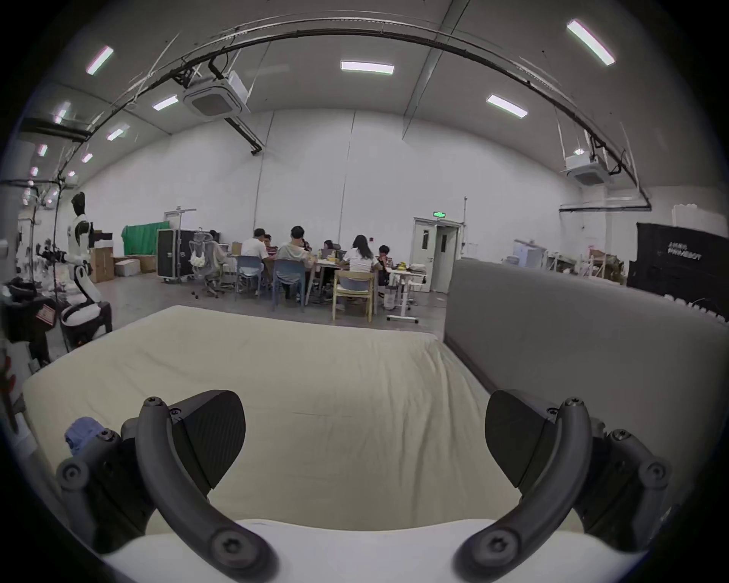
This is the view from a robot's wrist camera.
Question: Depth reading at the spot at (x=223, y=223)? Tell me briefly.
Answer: Estimated at 5.54 metres.

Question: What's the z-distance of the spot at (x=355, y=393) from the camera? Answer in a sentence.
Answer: I'd estimate 0.71 metres.

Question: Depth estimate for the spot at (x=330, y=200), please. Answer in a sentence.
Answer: That's 5.60 metres.

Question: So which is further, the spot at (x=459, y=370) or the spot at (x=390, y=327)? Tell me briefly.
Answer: Farther: the spot at (x=390, y=327)

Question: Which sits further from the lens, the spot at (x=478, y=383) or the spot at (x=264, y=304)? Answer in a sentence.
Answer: The spot at (x=264, y=304), it's more distant.

